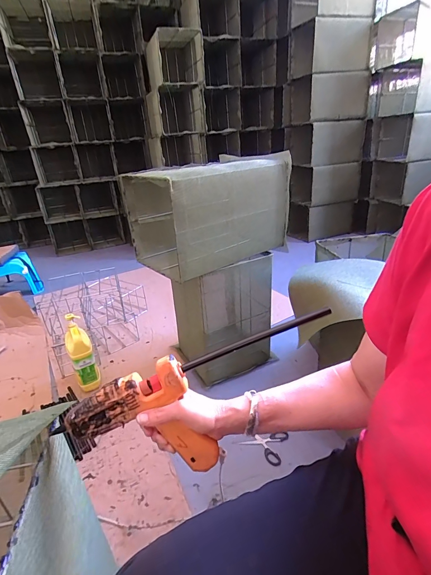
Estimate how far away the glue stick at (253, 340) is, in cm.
41.6
